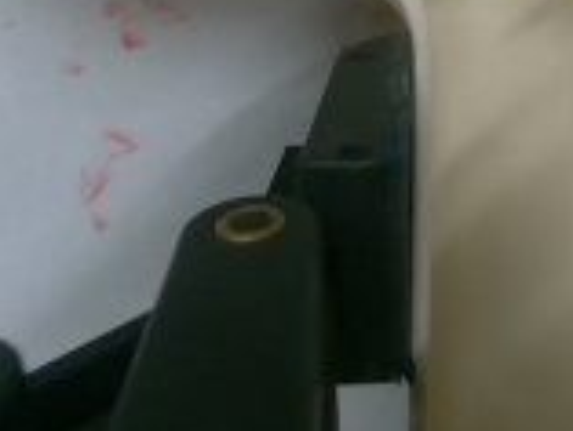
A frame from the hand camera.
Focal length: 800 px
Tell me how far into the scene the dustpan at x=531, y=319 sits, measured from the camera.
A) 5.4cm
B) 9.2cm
B) 9.2cm
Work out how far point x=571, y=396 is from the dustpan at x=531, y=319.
1.0cm
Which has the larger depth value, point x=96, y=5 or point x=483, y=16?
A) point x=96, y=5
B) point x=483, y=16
A) point x=96, y=5
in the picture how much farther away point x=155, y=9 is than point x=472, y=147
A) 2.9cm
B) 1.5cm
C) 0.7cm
A) 2.9cm
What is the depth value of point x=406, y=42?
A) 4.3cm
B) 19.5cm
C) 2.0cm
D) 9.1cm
D) 9.1cm
